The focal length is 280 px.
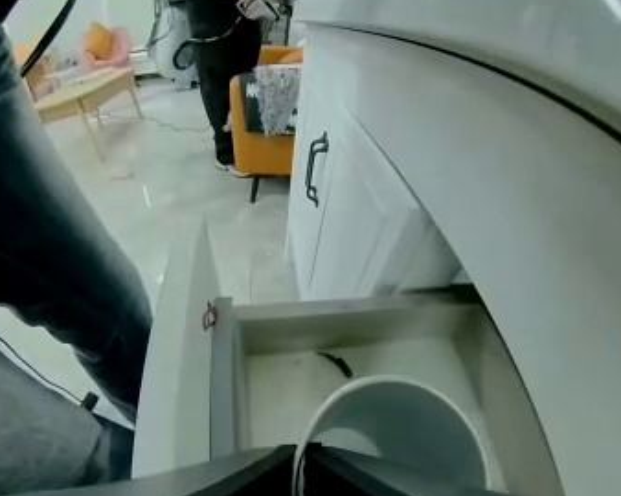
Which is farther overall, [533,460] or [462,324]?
[462,324]

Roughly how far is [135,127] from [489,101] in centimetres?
258.0

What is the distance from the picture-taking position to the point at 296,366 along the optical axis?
0.723 feet

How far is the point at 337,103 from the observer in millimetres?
383

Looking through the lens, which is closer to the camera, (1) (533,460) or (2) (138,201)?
(1) (533,460)

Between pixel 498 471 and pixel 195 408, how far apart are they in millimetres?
256

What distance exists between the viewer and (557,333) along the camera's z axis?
7.9cm

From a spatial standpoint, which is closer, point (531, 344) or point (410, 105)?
point (531, 344)

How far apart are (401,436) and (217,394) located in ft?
0.33

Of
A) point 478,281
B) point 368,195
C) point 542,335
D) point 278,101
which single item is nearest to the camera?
point 542,335

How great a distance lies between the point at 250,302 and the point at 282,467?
33.69 inches

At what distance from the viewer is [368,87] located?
0.27 meters

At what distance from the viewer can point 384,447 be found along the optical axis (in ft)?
0.37

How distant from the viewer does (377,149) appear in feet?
0.85

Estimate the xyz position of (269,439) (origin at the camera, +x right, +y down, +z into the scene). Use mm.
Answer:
(-32, 145, 174)

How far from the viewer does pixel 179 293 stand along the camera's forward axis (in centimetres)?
11.9

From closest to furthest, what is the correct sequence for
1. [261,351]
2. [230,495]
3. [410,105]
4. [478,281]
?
[230,495]
[478,281]
[410,105]
[261,351]

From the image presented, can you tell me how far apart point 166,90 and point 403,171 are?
353.7cm

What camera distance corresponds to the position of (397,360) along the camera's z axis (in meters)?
0.23

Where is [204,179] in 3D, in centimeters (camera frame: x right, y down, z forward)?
(-56.0, -38.3, 144.1)

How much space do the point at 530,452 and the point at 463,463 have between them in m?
0.13

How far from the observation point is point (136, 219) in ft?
3.84

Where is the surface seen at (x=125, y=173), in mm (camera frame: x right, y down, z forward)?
(-1080, -483, 1469)
